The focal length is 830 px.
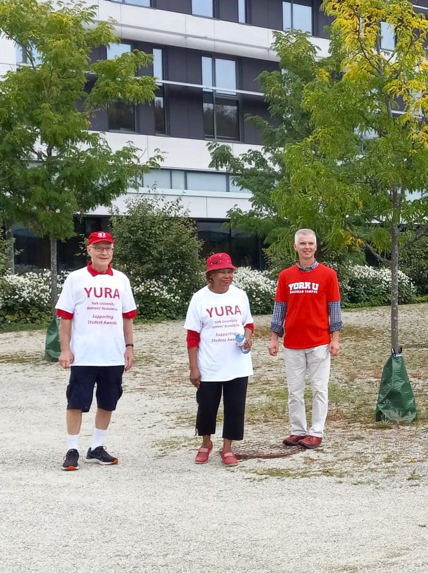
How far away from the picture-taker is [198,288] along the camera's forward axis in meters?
22.4

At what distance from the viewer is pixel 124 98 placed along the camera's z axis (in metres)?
15.0

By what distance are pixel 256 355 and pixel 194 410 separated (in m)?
5.08

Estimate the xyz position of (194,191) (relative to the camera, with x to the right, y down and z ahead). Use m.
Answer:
(-0.68, -3.26, 28.52)

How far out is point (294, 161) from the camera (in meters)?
10.5

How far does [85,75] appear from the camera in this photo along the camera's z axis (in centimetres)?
1515

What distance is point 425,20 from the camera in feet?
35.5

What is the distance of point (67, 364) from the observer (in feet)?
22.1

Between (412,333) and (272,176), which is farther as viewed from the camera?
(272,176)

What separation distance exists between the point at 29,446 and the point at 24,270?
1696cm

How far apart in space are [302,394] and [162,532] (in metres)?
2.75

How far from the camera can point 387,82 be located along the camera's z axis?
34.2 ft

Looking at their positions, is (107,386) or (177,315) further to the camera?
(177,315)

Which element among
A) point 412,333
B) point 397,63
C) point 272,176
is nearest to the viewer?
point 397,63

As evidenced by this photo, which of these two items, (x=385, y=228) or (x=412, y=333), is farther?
(x=412, y=333)

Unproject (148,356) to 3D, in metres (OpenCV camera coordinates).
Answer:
(-1.15, 1.23, 14.59)

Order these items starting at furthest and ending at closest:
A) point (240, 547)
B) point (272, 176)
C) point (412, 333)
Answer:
point (272, 176) > point (412, 333) > point (240, 547)

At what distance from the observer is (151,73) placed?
28422mm

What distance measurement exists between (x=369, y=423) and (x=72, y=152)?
8.42 metres

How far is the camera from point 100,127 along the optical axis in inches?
1065

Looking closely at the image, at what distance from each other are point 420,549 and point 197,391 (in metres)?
2.75

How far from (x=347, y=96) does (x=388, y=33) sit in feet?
67.1

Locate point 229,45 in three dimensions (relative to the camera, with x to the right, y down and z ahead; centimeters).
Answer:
(56, -859, 2955)
